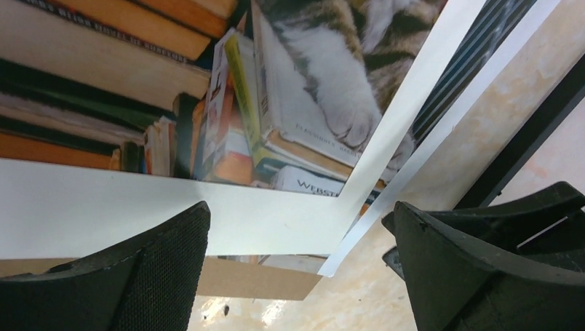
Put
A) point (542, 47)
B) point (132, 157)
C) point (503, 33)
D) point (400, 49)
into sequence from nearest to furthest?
point (132, 157)
point (400, 49)
point (503, 33)
point (542, 47)

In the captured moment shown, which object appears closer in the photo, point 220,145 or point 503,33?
point 220,145

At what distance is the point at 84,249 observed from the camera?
14.8 cm

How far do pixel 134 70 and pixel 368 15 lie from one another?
0.332 ft

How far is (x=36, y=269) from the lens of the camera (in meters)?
0.144

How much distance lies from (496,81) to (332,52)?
13.4 centimetres

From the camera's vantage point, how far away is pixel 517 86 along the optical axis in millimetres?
218

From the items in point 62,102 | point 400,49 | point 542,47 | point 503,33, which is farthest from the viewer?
point 542,47

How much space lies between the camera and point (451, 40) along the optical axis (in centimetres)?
16.9

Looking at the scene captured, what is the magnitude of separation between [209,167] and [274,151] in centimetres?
3.3

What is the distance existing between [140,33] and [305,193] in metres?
0.116

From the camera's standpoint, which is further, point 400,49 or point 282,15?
point 400,49

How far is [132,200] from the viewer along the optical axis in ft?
0.474

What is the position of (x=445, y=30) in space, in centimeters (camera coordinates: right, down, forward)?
(8.1, -7.1, 16.3)

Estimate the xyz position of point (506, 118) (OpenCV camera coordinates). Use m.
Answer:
(0.163, -0.036, 0.233)

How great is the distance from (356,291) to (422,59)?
211 millimetres

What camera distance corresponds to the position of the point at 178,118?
0.133m

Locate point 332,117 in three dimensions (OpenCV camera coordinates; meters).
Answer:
(0.021, -0.025, 0.165)

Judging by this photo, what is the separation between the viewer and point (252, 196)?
0.564 ft

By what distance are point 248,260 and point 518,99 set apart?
22.6 centimetres

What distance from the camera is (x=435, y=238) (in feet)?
0.333

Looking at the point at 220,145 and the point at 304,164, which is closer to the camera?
the point at 220,145

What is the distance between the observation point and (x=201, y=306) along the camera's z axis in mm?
208
